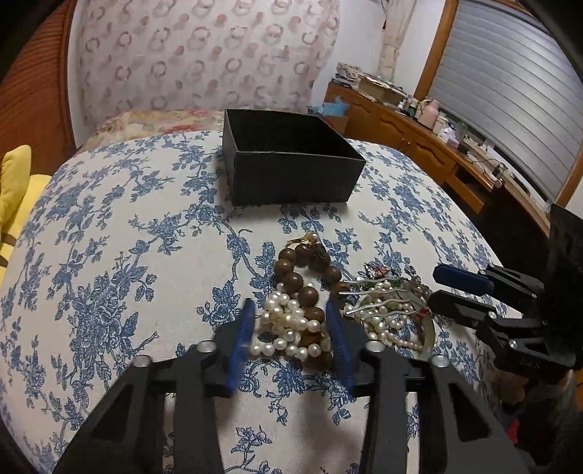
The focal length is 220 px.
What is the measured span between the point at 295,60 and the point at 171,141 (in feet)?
6.523

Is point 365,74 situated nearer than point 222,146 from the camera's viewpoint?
No

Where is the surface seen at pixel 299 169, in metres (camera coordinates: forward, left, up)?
(0.188, -0.007, 0.069)

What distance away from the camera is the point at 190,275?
14.6cm

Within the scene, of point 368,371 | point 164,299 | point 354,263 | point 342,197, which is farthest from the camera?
point 342,197

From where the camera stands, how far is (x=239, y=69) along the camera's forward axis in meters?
1.432

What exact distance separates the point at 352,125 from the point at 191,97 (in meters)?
1.431

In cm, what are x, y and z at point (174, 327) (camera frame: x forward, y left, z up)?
(12.0, 7.2, -4.9)

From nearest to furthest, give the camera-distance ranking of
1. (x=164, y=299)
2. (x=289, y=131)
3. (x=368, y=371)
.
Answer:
(x=368, y=371)
(x=164, y=299)
(x=289, y=131)

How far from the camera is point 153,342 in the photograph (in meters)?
0.109

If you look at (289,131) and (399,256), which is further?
(289,131)

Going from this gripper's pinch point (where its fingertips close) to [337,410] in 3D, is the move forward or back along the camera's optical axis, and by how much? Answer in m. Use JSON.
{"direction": "back", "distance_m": 0.023}

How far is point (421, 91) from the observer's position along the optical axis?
134.5 cm

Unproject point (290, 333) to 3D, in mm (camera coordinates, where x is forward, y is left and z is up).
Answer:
(121, 0, -48)

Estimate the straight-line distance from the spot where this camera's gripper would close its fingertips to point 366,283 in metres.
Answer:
0.069

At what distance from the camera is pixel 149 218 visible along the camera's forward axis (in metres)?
0.169

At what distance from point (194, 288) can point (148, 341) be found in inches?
1.94

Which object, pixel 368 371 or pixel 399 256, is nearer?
pixel 368 371

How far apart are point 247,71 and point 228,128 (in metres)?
1.934

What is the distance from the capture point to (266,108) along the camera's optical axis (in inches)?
71.84

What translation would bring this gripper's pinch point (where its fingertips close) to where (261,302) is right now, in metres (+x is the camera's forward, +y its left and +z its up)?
(0.016, 0.020, -0.002)

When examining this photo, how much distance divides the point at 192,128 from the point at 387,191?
1037mm

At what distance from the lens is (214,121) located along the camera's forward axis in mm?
1016

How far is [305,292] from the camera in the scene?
0.455ft

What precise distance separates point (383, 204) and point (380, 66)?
2.183 meters

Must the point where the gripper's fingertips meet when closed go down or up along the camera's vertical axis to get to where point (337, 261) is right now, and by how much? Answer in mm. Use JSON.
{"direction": "up", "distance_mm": 24}

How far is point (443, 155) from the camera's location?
1.046 meters
